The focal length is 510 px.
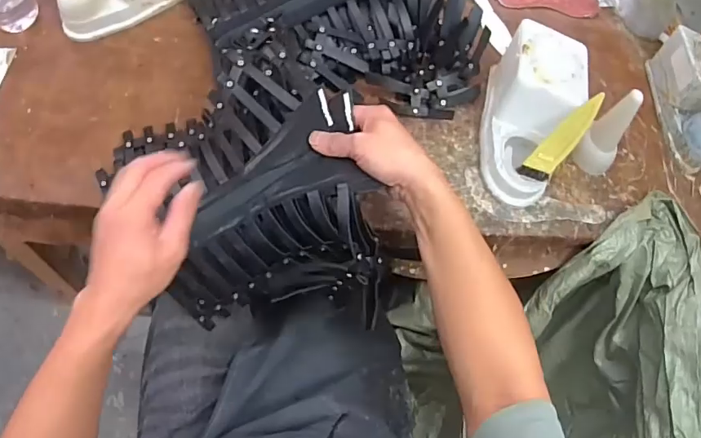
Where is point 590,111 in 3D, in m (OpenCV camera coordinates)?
(0.285, -0.111, 0.528)

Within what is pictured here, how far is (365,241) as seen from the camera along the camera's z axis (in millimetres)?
512

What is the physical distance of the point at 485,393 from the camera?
0.425 m

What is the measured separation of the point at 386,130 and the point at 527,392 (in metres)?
0.274

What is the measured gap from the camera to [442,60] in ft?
2.053

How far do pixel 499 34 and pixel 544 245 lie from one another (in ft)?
1.039

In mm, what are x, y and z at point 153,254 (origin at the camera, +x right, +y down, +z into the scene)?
(-143, 28, 351)

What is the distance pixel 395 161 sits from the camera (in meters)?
0.454

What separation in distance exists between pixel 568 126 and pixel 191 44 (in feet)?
1.617

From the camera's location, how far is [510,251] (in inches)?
24.98

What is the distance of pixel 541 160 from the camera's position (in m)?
0.564

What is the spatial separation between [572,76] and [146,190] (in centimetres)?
48.7

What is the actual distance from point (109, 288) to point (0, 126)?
14.64 inches

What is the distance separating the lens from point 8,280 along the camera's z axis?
3.582 feet

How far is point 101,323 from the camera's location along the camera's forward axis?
340 millimetres

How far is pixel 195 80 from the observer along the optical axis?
602 mm

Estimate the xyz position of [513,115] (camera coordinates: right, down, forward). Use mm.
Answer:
(199, -115, 574)
